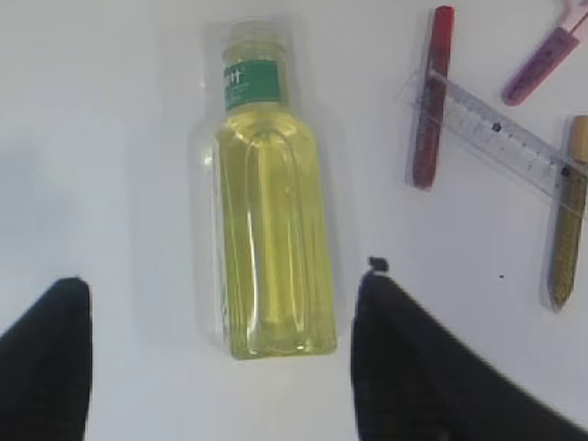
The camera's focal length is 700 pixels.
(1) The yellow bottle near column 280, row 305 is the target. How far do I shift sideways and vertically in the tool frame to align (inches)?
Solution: 1.3 inches right / 5.7 inches down
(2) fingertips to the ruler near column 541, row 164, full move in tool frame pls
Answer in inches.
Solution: 8.3 inches right / 4.2 inches down / 12.7 inches forward
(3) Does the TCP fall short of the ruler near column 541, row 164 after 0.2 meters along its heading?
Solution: yes
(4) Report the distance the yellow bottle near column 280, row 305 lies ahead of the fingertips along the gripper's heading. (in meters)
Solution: 0.218 meters
